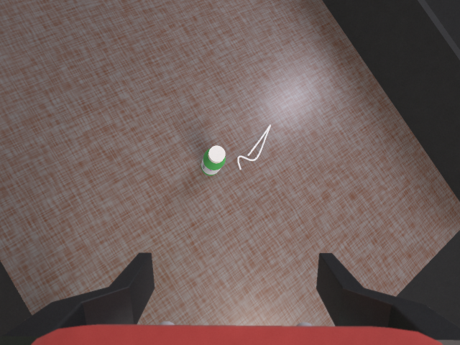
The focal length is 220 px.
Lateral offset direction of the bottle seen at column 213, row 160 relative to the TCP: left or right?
left

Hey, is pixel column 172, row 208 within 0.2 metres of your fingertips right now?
no

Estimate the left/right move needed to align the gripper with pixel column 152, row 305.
16.1 centimetres left

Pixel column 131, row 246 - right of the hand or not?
no

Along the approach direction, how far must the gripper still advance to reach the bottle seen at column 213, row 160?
about 28.4 centimetres

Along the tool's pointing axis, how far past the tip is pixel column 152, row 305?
about 26.9 centimetres

